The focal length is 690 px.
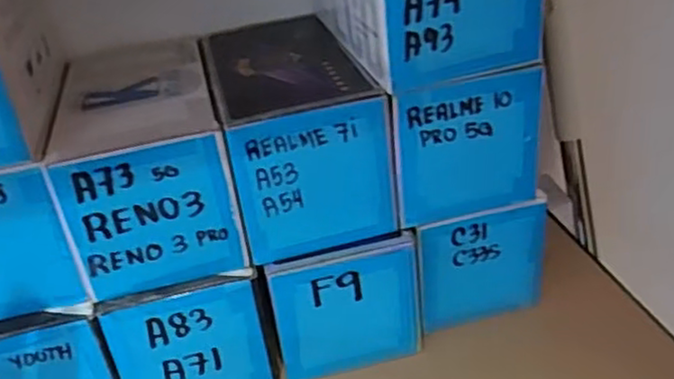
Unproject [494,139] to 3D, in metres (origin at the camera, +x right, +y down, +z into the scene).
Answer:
(0.097, -0.031, 0.426)

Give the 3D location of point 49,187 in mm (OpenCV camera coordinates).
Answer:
(-157, -1, 376)

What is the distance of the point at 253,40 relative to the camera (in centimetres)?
50.8

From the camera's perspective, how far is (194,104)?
1.359ft

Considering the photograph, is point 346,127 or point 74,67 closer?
point 346,127

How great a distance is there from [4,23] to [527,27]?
285 millimetres

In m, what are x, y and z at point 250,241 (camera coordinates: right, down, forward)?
(-0.052, 0.031, 0.419)

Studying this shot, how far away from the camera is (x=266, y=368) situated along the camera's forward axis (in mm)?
456

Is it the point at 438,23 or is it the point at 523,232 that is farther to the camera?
the point at 523,232

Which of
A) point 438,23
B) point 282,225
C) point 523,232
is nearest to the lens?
point 438,23

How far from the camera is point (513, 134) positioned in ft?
1.399

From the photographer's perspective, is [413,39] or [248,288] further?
[248,288]

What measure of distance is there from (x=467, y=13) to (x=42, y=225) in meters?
0.265

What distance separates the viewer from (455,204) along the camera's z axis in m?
0.447

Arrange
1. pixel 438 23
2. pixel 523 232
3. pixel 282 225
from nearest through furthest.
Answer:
pixel 438 23
pixel 282 225
pixel 523 232

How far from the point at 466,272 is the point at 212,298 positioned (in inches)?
6.85

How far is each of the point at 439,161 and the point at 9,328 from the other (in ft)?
0.903

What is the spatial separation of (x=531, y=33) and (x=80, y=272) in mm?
296

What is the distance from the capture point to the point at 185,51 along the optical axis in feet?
1.642

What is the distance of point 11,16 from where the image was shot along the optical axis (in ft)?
1.230

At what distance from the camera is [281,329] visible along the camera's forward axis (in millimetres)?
444

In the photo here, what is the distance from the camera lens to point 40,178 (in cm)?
37.6

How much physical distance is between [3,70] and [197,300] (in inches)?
6.62
